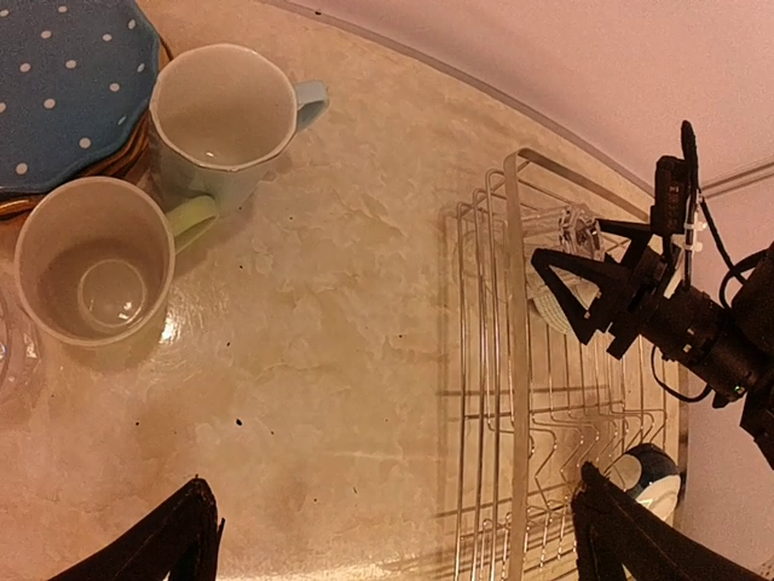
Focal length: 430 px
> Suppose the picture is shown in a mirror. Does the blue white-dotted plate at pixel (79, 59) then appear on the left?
no
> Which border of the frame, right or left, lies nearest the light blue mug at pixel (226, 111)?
left
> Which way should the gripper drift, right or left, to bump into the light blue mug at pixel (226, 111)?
left
